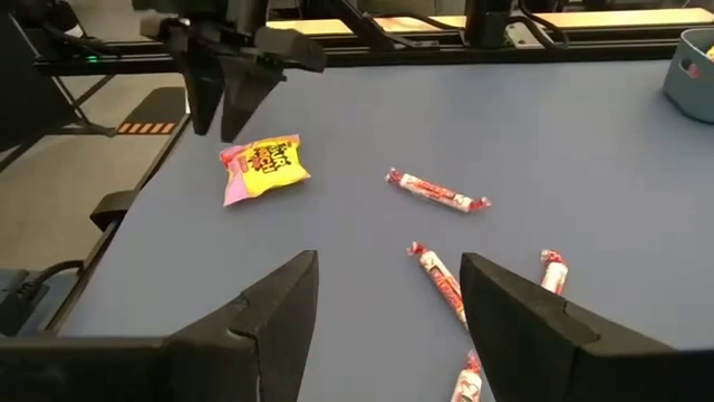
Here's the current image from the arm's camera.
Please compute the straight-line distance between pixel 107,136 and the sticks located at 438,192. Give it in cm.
186.8 cm

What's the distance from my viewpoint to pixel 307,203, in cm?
31.0 cm

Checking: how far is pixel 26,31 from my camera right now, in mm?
474 mm

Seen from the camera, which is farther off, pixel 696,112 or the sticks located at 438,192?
pixel 696,112

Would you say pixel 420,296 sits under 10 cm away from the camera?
no

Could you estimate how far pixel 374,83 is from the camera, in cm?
45.2 cm

